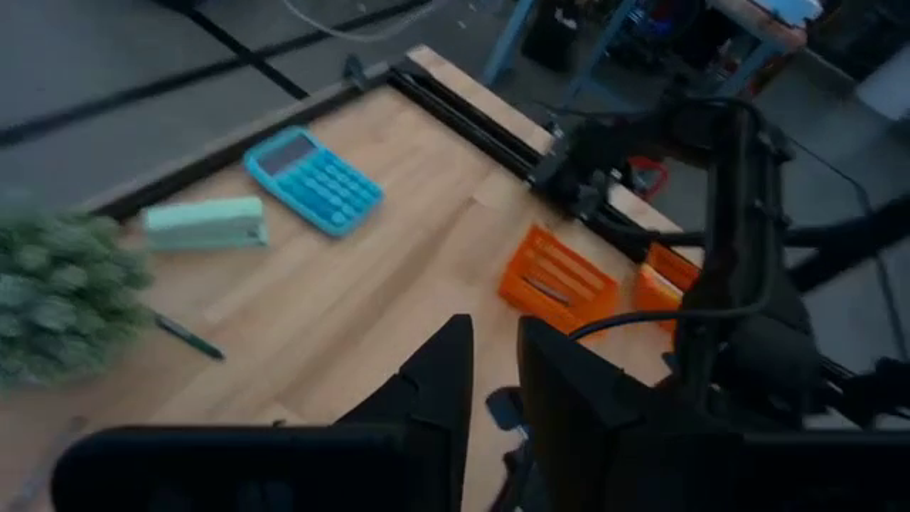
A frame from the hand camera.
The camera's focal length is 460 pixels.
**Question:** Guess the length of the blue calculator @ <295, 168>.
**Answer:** 16.5 cm.

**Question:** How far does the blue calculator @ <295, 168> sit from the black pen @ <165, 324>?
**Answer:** 24.7 cm.

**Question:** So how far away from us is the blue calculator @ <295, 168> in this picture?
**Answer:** 59.3 cm.

